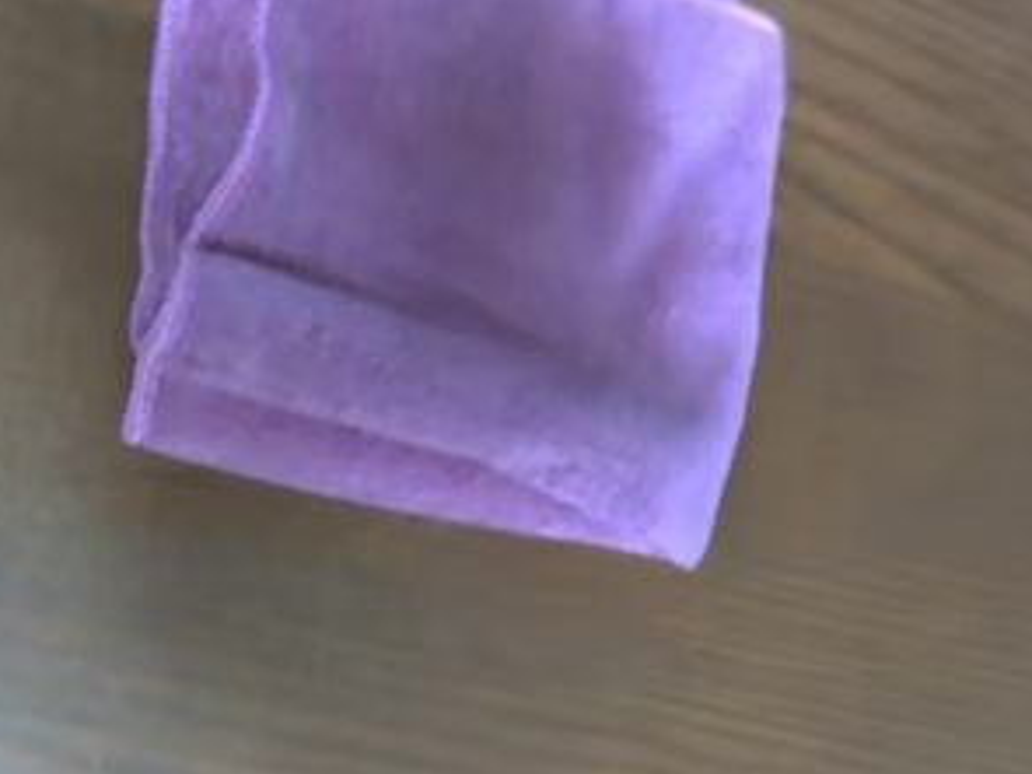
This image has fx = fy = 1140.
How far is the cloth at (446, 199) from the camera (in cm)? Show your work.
True size: about 14.9 cm
Endpoints: (151, 165), (762, 237)
Size in pixels = sqrt((762 - 151)^2 + (237 - 165)^2) = 615 px
Distance = focal length * true size / size in pixels = 1140 * 14.9 / 615 = 27.6 cm
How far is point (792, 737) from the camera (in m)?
0.302
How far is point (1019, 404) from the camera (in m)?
0.334
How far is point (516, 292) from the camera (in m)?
0.270
